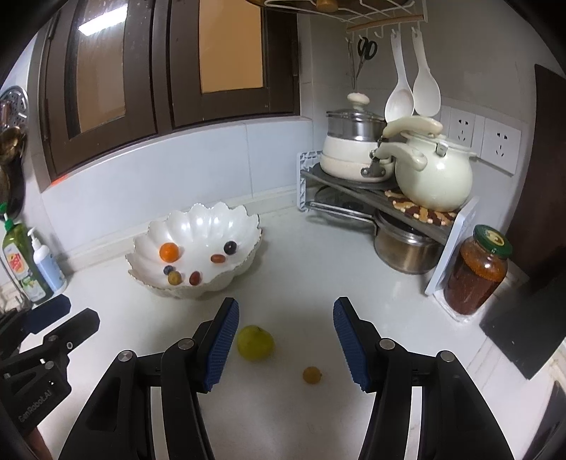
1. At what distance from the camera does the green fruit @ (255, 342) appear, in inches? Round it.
10 inches
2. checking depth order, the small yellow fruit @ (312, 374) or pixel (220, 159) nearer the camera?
the small yellow fruit @ (312, 374)
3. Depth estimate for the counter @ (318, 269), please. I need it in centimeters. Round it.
41 centimeters
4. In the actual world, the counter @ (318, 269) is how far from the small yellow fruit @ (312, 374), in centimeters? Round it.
22 centimeters
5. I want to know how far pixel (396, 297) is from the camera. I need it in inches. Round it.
14 inches
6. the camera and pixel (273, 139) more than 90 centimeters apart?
no
